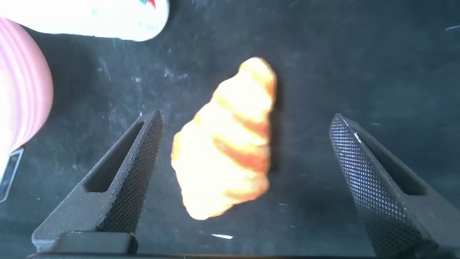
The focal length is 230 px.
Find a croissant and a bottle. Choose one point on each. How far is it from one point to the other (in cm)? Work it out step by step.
Croissant: pixel (221, 147), depth ~ 16.9 cm
Bottle: pixel (131, 20), depth ~ 15.0 cm
Difference in the image plane ~ 10.1 cm
Depth difference = 16.9 - 15.0 = 1.9 cm
Distance = sqrt(difference in the image plane**2 + depth difference**2) = sqrt(10.1**2 + 1.9**2) = 10.3 cm
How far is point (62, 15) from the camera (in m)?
0.11
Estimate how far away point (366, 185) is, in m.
0.09
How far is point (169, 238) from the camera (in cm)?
26.4
